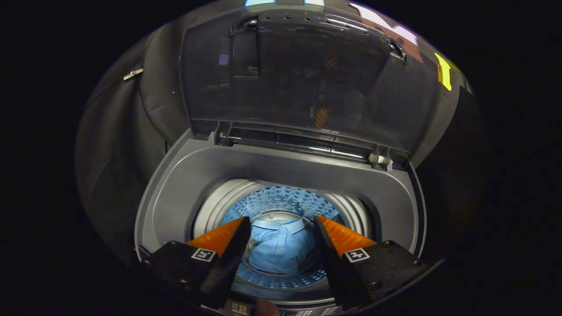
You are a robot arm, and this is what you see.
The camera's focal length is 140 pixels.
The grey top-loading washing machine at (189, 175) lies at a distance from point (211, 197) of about 0.051 m.
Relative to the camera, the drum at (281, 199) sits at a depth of 0.200 m.
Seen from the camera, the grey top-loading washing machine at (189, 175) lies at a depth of 0.172 m.
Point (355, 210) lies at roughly 0.196 m from the camera.
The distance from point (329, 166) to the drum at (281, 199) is 0.087 m.
